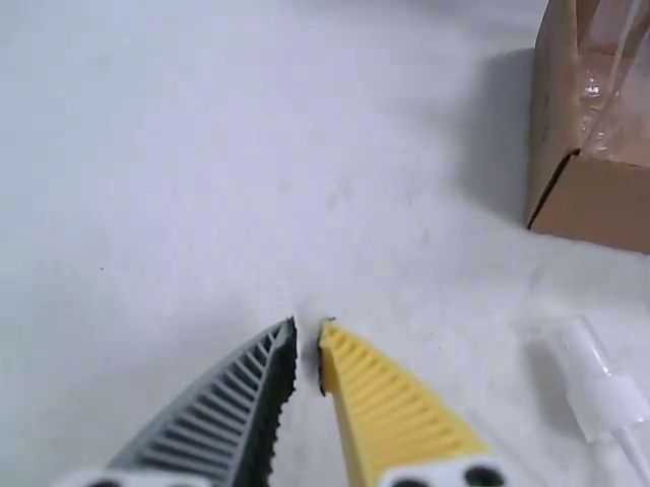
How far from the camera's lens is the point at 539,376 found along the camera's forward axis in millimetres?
179

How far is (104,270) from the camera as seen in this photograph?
0.207 metres

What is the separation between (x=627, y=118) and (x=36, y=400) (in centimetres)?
31.9

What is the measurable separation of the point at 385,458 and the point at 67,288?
0.172 metres

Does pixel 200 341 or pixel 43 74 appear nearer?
pixel 200 341

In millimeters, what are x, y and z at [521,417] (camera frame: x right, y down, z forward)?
(73, 64, 171)

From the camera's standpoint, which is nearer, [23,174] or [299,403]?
[299,403]

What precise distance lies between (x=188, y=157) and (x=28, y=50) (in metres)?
0.156

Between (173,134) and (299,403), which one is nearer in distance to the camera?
(299,403)

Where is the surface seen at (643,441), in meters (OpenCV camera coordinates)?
(0.115, 0.071, 0.165)

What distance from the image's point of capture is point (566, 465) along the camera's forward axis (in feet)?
0.532

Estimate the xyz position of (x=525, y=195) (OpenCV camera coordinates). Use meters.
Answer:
(0.099, -0.025, 0.228)

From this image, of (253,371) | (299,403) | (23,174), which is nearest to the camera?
(253,371)

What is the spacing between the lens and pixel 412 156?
0.244m

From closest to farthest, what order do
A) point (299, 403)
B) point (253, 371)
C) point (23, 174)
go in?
point (253, 371) < point (299, 403) < point (23, 174)

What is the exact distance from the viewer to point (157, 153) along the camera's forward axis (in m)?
0.246

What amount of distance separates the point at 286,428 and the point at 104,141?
0.602ft

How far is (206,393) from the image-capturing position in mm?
99

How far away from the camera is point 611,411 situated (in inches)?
6.57

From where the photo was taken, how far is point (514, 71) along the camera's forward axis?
283 millimetres

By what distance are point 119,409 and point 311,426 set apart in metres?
0.073

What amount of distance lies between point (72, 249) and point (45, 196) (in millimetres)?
39

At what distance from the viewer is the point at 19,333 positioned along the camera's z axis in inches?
7.52
